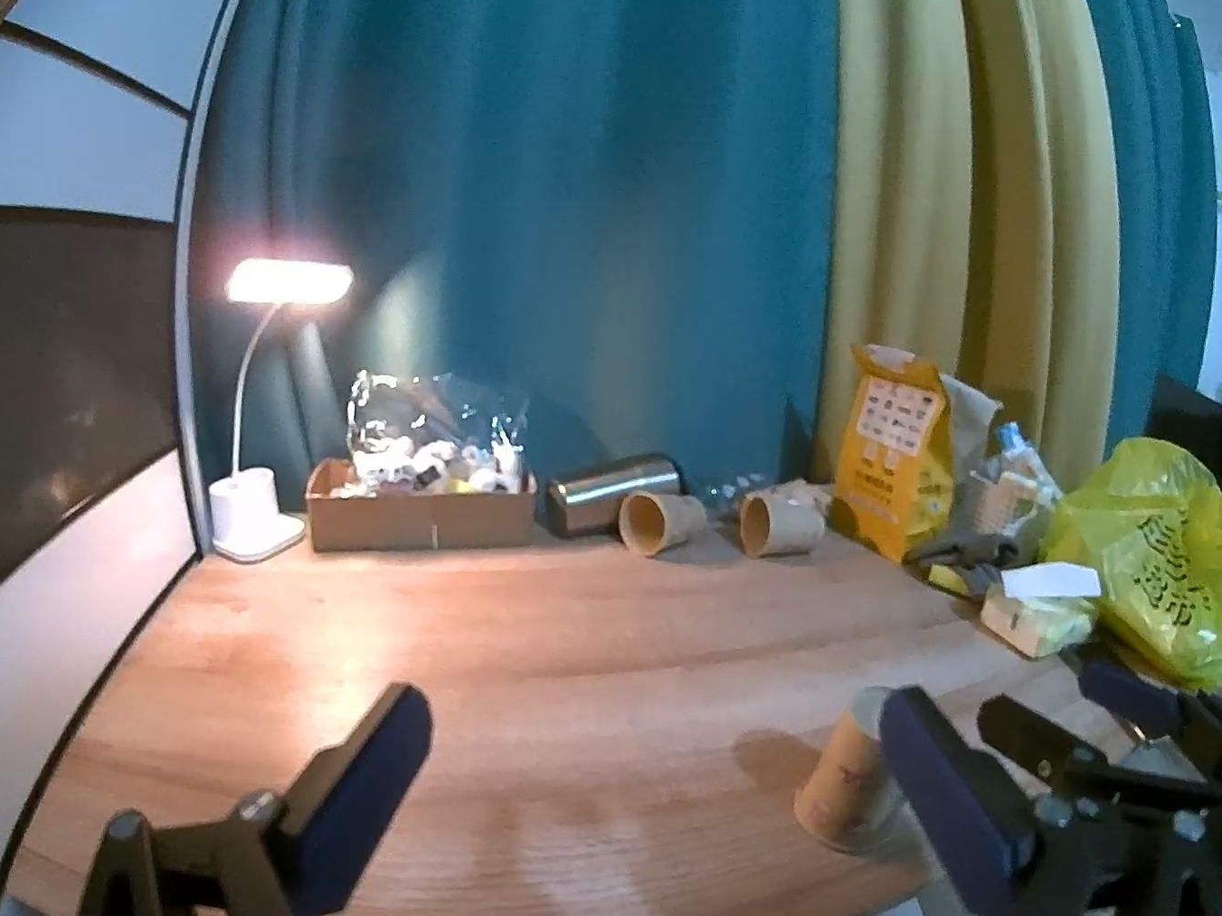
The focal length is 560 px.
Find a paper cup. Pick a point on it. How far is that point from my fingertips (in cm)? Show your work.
Where the fingertips would meet: at (650, 684), depth ≈ 13.1 cm
Paper cup: at (651, 522), depth ≈ 63.3 cm
Ahead = object depth - fingertip depth = 63.3 - 13.1 = 50.2 cm
Right of the fingertips ≈ 0.1 cm
Down from the fingertips ≈ -5.4 cm
Total distance = √(ahead² + right² + down²) = √(50.2² + 0.1² + (-5.4)²) = 50.5 cm
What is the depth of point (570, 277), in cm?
61.3
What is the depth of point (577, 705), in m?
0.382
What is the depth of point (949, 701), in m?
0.411
